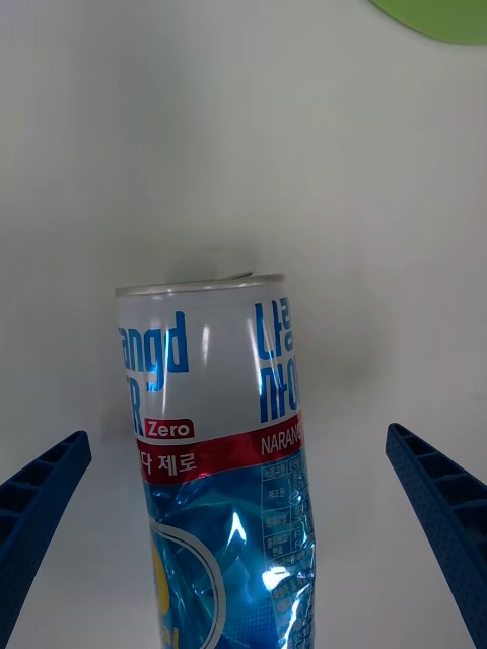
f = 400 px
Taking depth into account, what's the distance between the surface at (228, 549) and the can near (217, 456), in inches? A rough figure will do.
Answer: About 1 inch
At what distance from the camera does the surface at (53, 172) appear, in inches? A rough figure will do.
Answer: About 5 inches
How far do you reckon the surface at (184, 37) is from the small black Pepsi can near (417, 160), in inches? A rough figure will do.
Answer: Not in frame
